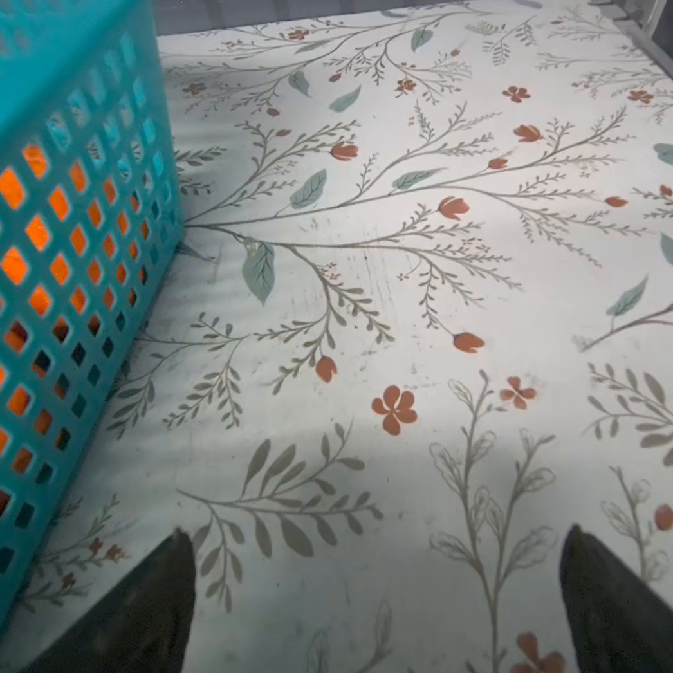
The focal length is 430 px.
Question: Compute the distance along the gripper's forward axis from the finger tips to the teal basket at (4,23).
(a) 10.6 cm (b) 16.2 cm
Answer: b

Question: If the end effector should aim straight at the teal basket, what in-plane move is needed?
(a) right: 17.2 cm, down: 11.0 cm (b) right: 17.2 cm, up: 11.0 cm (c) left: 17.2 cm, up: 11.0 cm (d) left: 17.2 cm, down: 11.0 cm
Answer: c

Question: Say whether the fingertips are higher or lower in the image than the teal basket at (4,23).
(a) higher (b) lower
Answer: b

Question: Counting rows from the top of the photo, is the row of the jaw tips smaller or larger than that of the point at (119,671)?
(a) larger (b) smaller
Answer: b

